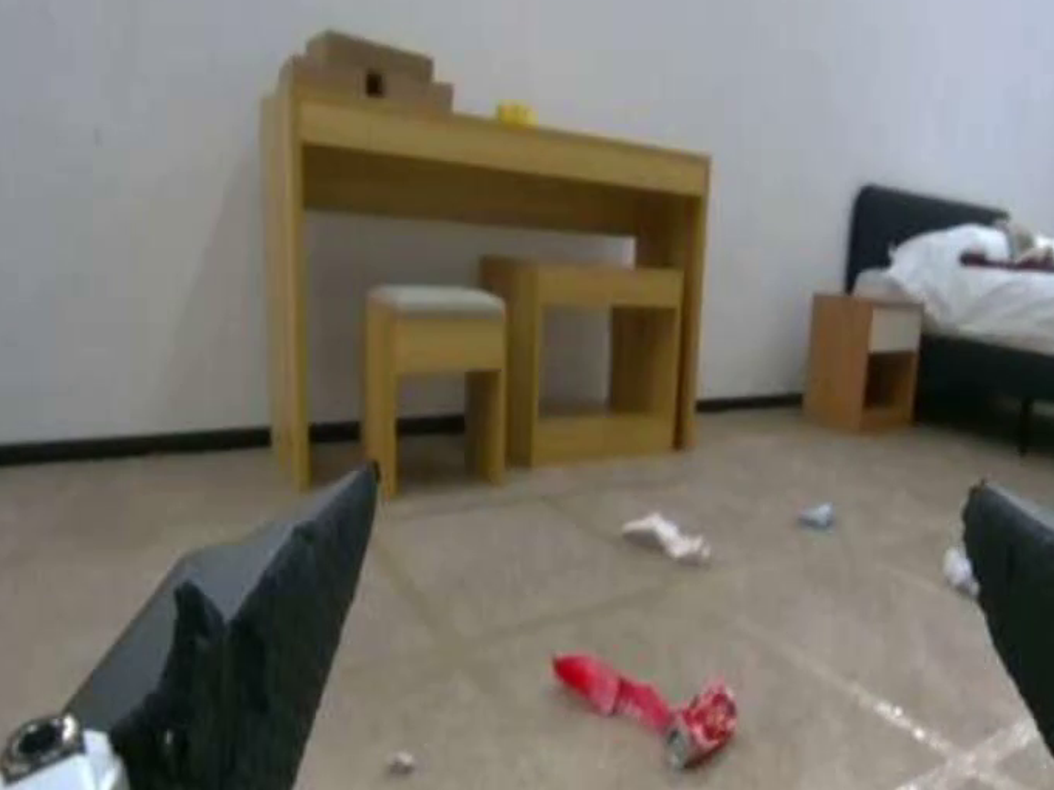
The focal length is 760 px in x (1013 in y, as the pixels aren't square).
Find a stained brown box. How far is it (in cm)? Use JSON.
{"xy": [336, 48], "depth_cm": 188.6}
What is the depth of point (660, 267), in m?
2.71
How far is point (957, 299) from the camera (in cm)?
321.2
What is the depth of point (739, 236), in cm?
323.5
